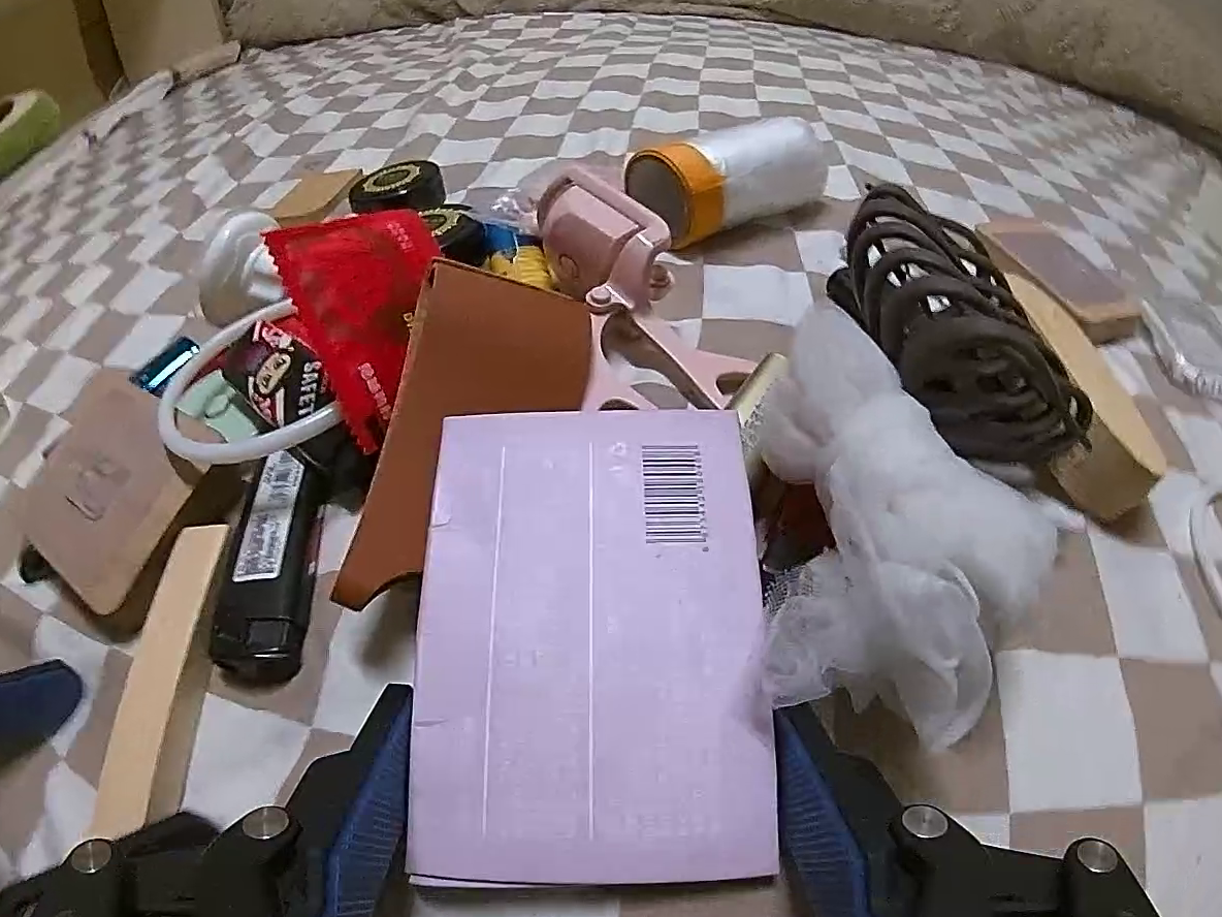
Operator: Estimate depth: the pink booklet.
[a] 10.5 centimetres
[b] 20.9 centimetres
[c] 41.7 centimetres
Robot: a
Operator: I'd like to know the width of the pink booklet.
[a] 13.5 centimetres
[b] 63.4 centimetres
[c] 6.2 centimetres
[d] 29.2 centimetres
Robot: c
